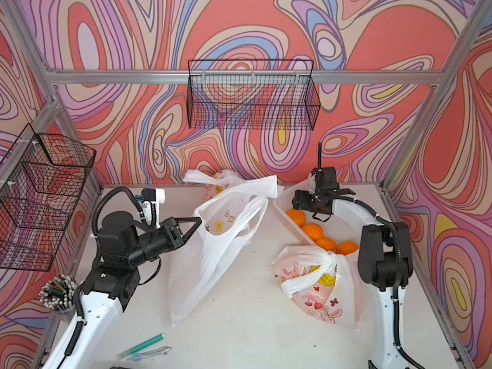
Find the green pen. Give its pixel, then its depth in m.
(122, 353), 0.812 m
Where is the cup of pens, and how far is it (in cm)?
(55, 290), 77.1 cm
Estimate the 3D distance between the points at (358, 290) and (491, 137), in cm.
50.9
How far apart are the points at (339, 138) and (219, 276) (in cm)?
74.0
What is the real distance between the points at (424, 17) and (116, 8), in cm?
82.4
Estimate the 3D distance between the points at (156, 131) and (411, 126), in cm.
89.7
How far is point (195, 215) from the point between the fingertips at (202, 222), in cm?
2.4
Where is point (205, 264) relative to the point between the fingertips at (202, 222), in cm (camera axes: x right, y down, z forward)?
1.1, 9.2, -3.6
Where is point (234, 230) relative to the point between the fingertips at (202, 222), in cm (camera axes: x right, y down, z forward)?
7.4, 1.5, -7.7
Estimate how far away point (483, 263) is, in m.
0.792
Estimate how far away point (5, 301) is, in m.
0.758
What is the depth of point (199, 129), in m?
1.079
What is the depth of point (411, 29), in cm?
83.1
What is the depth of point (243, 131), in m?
1.095
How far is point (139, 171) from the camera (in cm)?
121.6
